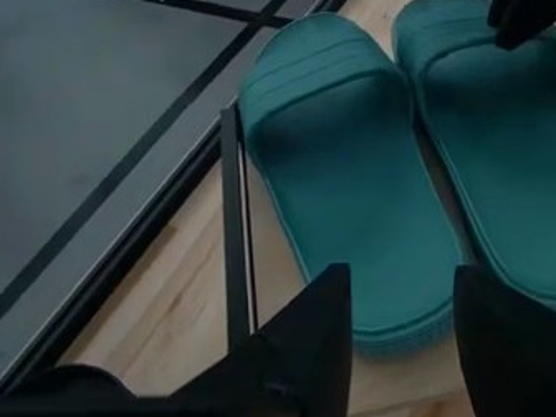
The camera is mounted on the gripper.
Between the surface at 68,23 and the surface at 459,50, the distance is 277.5 centimeters.
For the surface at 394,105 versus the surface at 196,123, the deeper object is the surface at 196,123.
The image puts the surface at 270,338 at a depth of 7.4 centimeters.
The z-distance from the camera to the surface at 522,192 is 26.8 centimeters.
